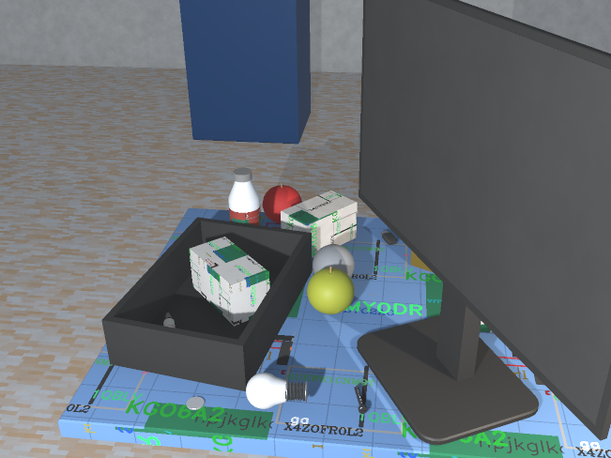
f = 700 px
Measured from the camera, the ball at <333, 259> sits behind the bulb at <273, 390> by 223 mm.
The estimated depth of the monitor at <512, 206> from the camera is 707 mm.
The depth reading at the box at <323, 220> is 1186 mm.
